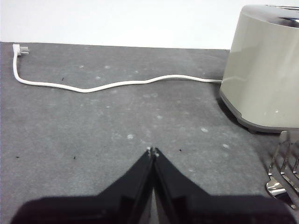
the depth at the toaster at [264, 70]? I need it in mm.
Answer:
299 mm or so.
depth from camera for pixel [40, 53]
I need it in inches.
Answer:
Depth: 24.1 in.
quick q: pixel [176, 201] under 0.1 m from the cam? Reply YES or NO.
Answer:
YES
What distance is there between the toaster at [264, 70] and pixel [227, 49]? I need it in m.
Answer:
Around 0.522 m.
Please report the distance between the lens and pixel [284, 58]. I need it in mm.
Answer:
The camera is 279 mm from pixel [284, 58].
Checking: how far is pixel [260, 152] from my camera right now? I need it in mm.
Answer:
Pixel [260, 152] sits about 317 mm away.
